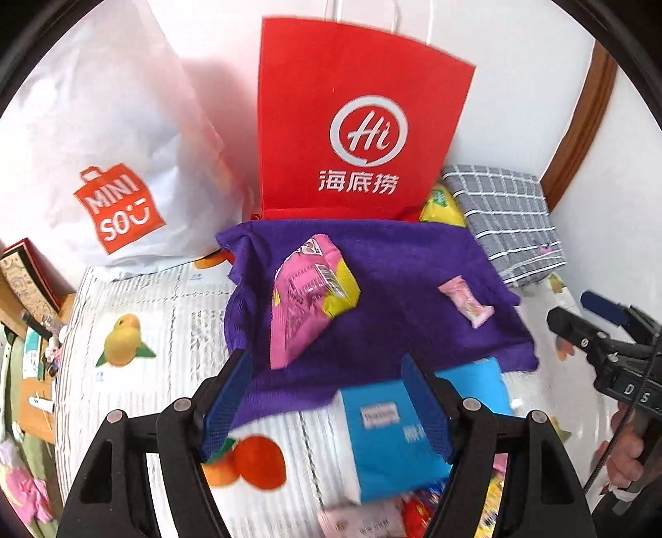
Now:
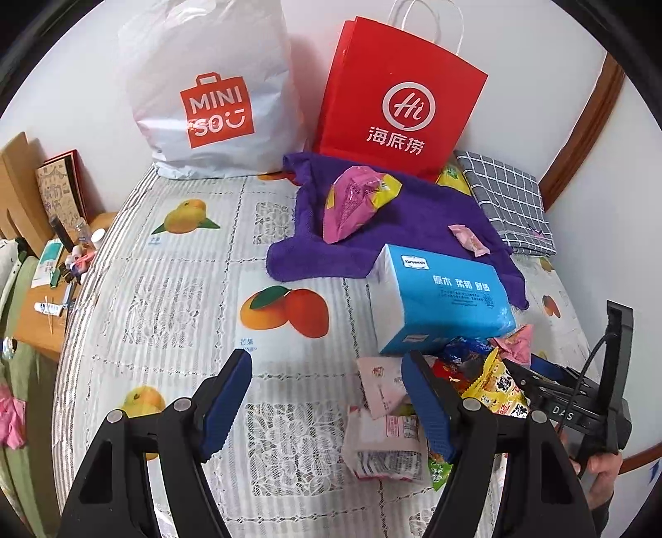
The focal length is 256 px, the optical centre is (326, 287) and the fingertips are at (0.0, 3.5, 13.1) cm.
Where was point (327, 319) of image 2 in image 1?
[284, 467]
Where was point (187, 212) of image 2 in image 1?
[123, 335]
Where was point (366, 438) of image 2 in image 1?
out of view
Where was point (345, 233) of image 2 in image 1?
[295, 354]
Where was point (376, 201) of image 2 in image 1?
[329, 308]
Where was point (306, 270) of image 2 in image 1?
[254, 412]
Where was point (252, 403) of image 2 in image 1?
out of view
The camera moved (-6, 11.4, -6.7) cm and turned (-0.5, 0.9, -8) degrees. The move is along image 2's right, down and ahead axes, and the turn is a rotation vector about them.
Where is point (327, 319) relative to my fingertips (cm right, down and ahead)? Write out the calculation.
Same point in image 1: (284, 467)
Lens distortion: too large to triangulate
Depth by eye ≈ 24.1 cm
Right of the camera = (x - centre x) · depth / focal length = (327 - 326) · 24.1 / 256 = 0.1 cm
Down from the camera = (y - centre y) · depth / focal length = (319 - 287) · 24.1 / 256 = 3.0 cm
From the fingertips = (right, down, depth) - fingertips = (0.1, 3.0, 24.1) - (0.0, 3.5, 13.1) = (0.1, -0.5, 11.0) cm
Between the fingers? no
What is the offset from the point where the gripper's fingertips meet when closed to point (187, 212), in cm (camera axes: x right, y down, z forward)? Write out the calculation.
Same point in image 1: (123, 335)
Lens distortion: too large to triangulate
Depth by eye ≈ 28.1 cm
Right of the camera ≈ -17.7 cm
Down from the camera ≈ -9.6 cm
From the fingertips = (right, down, depth) - fingertips = (-17.7, -9.6, 28.1) - (0.0, 3.5, 13.1) = (-17.7, -13.1, 15.0) cm
Between the fingers? no
